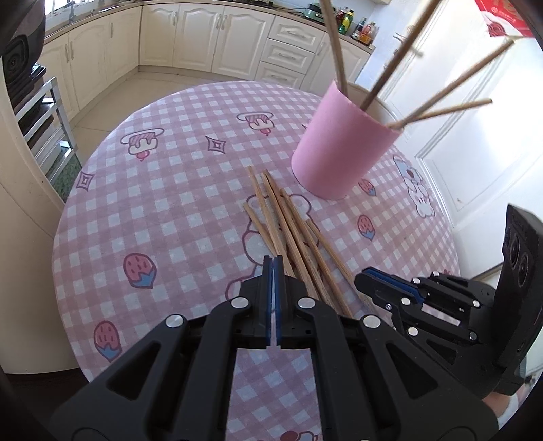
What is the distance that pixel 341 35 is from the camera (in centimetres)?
113.5

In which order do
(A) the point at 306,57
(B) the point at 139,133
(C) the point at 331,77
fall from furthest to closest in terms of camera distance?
(C) the point at 331,77 → (A) the point at 306,57 → (B) the point at 139,133

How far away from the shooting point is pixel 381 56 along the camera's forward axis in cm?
108.7

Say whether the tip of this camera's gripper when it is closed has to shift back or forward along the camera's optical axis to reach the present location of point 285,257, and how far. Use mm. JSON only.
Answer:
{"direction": "forward", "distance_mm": 43}

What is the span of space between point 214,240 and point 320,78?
180.0 centimetres

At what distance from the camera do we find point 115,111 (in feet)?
3.553

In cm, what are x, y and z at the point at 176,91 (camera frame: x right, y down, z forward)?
(-78.1, -95.5, 137.4)

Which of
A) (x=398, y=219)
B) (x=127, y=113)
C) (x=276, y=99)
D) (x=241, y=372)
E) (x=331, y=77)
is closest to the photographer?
(x=241, y=372)

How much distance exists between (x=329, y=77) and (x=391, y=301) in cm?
182.9

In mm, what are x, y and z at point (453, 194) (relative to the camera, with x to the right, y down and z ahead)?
(444, -36, 374)

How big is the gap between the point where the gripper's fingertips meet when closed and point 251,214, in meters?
0.067

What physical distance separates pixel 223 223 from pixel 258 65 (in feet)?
5.801

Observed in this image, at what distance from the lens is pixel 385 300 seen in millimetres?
125

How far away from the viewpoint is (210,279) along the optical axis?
0.148m

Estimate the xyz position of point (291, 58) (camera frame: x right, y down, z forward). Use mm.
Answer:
(142, -1215, 1377)

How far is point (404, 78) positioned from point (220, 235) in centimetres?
78.7

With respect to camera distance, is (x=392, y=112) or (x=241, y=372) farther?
(x=392, y=112)

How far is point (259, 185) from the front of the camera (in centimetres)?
20.8

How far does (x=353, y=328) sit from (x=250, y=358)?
95mm

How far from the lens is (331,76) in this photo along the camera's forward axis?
1457mm

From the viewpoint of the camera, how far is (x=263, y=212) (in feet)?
0.631

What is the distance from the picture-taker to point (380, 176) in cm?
28.7

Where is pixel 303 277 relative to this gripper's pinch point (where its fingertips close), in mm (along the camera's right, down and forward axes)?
(25, 22, 35)

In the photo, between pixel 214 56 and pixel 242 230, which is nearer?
pixel 242 230

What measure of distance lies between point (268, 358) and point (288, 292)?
0.082 meters

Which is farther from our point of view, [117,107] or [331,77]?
[331,77]

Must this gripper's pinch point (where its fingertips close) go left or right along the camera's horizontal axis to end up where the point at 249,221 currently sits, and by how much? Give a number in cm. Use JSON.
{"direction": "left", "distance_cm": 2.1}
